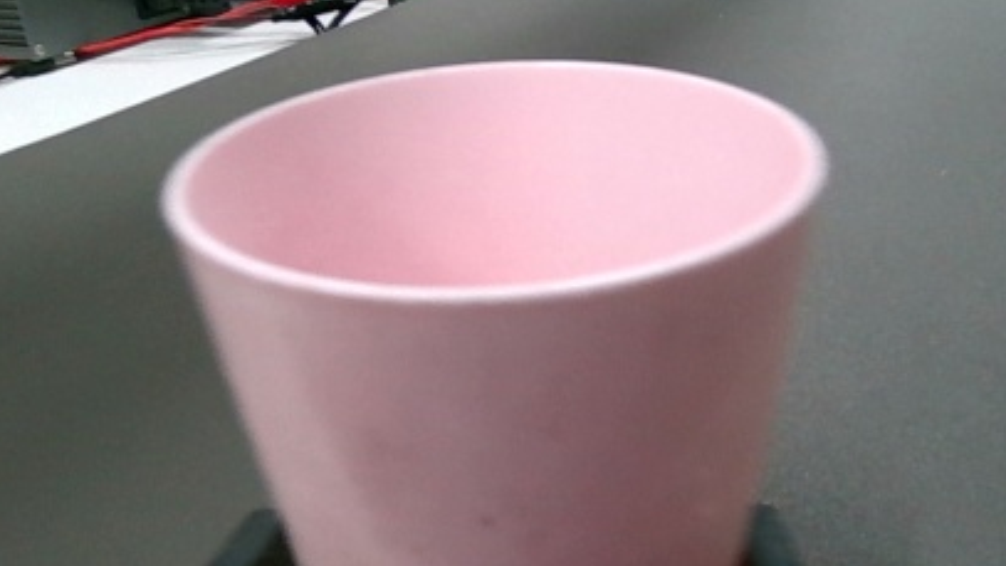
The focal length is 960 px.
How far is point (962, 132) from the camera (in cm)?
35.7
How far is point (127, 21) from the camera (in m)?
0.563
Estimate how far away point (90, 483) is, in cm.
18.9
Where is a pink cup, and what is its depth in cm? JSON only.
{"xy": [431, 436], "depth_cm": 9.1}
